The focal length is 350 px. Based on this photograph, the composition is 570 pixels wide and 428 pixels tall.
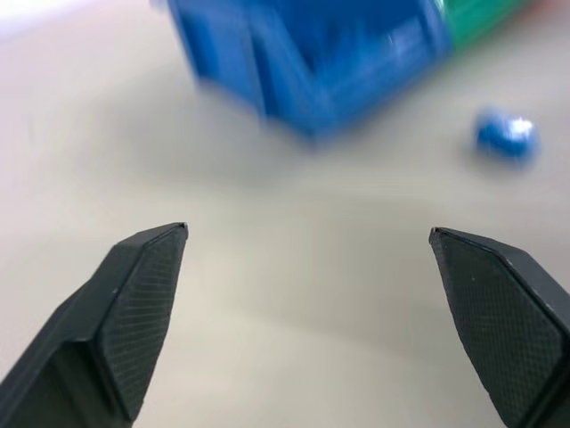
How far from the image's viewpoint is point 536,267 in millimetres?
71

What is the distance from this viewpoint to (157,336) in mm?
77

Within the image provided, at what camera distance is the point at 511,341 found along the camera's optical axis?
67 millimetres

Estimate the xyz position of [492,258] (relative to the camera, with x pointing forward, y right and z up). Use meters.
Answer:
(0.074, 0.044, -0.009)

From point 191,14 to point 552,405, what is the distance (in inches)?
12.03

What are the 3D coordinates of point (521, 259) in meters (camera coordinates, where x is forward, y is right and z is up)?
(0.072, 0.049, -0.009)

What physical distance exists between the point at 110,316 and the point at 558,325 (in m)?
0.08

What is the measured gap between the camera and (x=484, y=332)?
0.247 feet

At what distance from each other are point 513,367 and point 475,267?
0.02 m

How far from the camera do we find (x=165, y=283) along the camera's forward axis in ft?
0.27

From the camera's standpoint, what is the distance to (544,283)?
66mm

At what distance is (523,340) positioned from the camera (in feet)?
0.21

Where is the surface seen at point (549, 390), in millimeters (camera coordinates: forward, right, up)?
(59, 45, -30)

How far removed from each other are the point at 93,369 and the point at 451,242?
8.5 centimetres

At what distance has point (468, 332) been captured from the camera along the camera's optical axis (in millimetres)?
81

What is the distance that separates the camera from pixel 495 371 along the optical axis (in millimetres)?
71

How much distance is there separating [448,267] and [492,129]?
0.15 meters

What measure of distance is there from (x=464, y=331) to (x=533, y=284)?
0.02 meters
